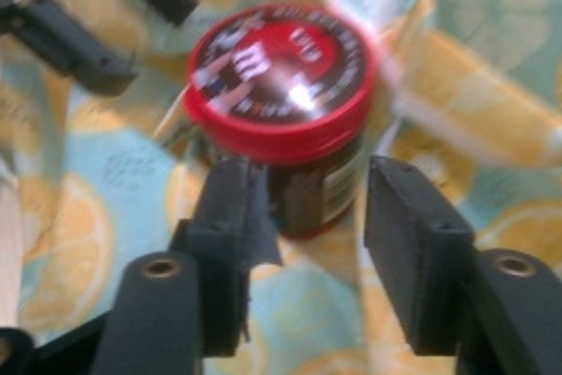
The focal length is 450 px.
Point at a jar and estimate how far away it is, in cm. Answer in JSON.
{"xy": [282, 63], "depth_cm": 15.0}
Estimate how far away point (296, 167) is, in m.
0.148
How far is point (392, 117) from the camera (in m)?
0.159
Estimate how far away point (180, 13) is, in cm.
18.7
